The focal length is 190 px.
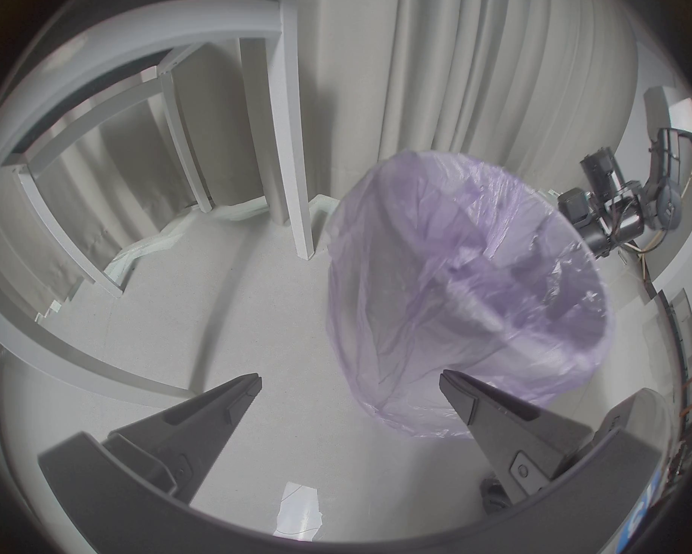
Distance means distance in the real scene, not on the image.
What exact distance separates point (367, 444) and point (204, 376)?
0.886 ft

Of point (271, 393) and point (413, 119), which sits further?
point (413, 119)

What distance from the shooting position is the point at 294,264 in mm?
380

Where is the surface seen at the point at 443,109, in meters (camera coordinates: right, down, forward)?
(0.213, -0.368, 0.316)

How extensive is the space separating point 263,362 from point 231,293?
0.15 meters

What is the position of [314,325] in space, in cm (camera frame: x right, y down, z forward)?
(-5.2, 7.9, 30.8)

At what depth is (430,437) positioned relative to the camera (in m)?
0.21

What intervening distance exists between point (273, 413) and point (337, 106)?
542 millimetres

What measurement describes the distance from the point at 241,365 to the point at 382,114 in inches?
20.77

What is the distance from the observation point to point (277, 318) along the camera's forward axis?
31.4cm

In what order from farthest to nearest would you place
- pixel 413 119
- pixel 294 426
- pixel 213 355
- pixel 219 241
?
pixel 219 241 > pixel 413 119 > pixel 213 355 > pixel 294 426

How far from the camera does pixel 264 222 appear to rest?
45.3cm

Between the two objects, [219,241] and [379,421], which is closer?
[379,421]

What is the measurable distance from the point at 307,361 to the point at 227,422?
0.23 meters

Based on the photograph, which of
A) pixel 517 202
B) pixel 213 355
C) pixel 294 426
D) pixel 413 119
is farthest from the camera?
pixel 413 119

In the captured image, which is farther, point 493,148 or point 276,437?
point 493,148

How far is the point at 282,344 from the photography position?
289 mm

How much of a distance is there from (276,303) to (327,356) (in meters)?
0.13

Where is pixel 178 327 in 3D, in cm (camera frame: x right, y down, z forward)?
(-31.8, 9.5, 29.2)

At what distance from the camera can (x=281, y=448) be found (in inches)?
8.02

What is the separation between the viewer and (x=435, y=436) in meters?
0.21

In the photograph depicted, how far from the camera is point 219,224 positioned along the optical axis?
17.92 inches

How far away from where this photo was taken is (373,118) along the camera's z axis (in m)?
0.33
